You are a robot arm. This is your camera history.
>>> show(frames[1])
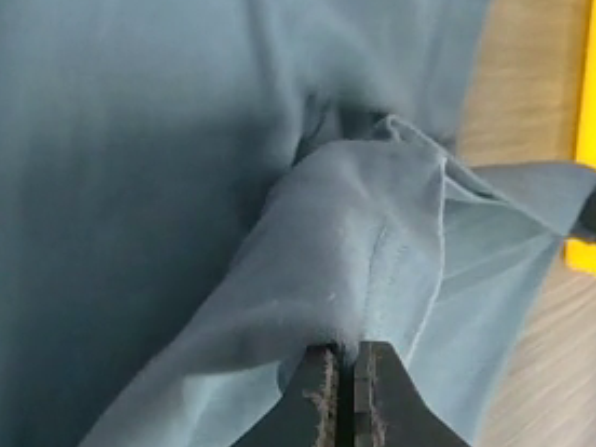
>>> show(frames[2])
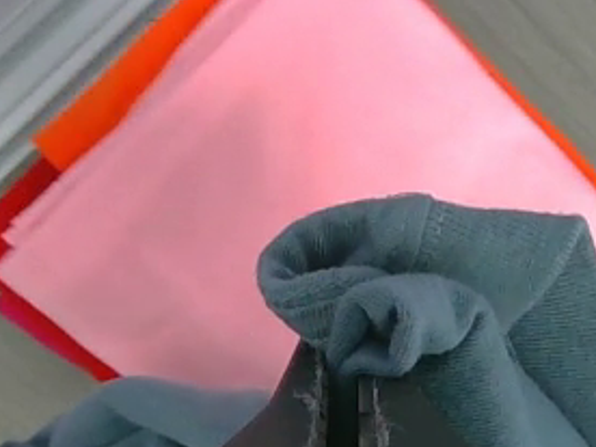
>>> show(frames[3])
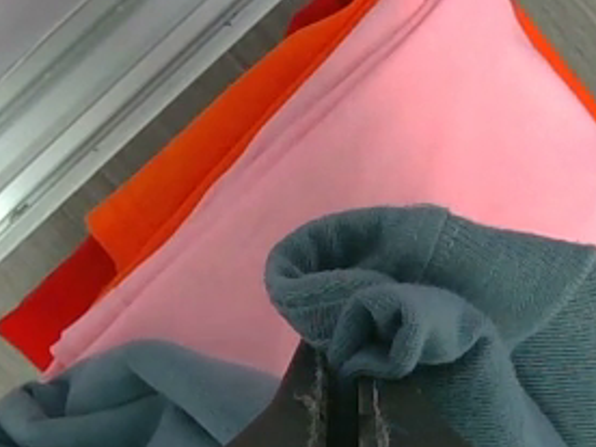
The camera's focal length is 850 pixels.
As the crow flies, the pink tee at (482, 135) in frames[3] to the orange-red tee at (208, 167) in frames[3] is 9.6 centimetres.
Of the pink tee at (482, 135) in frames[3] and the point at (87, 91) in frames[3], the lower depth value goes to the pink tee at (482, 135) in frames[3].
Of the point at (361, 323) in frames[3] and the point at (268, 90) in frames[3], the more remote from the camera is the point at (268, 90) in frames[3].
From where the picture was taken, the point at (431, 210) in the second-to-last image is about 14.9 centimetres away.
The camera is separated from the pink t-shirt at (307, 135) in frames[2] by 34.8 centimetres.
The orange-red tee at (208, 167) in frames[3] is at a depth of 29.7 centimetres.
